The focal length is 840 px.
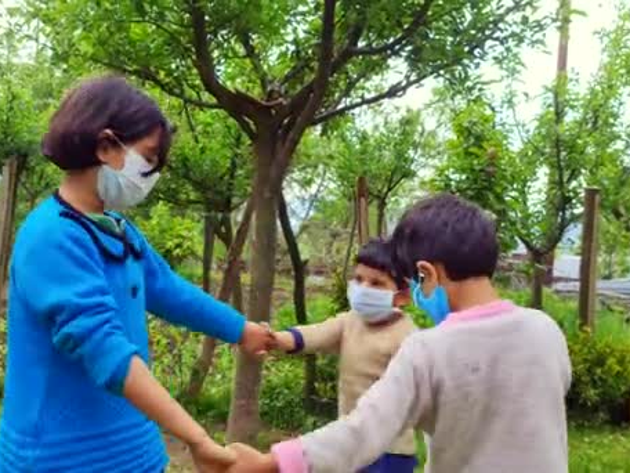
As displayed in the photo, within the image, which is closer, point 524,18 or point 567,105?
point 524,18

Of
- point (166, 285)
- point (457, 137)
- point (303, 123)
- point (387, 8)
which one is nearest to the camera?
point (166, 285)

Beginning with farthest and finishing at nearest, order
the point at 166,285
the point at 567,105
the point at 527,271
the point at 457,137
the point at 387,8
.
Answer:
the point at 567,105 → the point at 527,271 → the point at 457,137 → the point at 387,8 → the point at 166,285

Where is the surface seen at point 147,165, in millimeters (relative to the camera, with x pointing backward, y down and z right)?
(-1933, -164, -388)

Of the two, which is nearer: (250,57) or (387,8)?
(387,8)

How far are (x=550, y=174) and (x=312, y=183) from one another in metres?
4.64

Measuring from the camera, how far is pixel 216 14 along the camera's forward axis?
3561 millimetres

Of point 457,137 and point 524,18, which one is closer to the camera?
point 524,18

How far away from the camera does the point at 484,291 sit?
5.96 ft

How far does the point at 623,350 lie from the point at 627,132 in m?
4.25

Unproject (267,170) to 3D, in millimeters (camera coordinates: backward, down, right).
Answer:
(-4567, -357, -260)

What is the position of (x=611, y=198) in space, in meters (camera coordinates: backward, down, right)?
(-9.99, -0.45, 3.51)

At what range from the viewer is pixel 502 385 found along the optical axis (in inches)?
68.4

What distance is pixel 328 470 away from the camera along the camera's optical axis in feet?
5.21

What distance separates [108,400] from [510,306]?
2.87ft

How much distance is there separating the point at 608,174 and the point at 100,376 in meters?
8.98

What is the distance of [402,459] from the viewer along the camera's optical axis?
3.09 metres

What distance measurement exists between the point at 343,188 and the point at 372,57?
6.76 metres

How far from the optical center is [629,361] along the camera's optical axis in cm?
667

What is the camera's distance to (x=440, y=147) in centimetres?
1091

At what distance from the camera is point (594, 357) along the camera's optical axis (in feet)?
21.3

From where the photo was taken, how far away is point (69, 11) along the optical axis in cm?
361

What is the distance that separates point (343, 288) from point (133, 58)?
9.08 ft
